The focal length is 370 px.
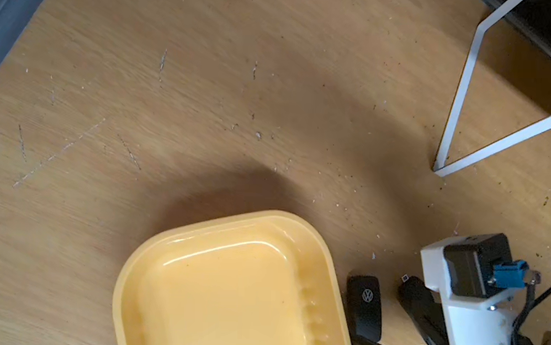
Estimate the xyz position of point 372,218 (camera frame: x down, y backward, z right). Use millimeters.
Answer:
(49, -395, 108)

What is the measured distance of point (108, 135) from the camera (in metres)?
0.342

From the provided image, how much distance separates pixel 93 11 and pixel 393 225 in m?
0.347

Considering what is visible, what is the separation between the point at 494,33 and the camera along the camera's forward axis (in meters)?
0.511

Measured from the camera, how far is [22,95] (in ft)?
1.089

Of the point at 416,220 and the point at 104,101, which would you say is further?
the point at 416,220

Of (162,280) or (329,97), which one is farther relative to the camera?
(329,97)

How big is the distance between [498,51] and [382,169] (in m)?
0.249

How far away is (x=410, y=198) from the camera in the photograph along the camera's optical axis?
415 mm

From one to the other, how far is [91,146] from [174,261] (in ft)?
0.374

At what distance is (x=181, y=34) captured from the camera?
38.4 cm

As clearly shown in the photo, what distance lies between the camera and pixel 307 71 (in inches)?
16.32

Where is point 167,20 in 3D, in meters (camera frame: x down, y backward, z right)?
(-0.128, -0.383, -0.099)

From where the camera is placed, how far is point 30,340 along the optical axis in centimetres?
28.7

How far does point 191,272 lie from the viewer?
13.01 inches

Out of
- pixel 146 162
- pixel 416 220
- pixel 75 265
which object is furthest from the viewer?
pixel 416 220

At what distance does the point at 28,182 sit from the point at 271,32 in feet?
0.855

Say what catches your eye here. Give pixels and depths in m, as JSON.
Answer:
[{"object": "shallow yellow plastic tray", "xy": [121, 327], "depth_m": 0.254}]
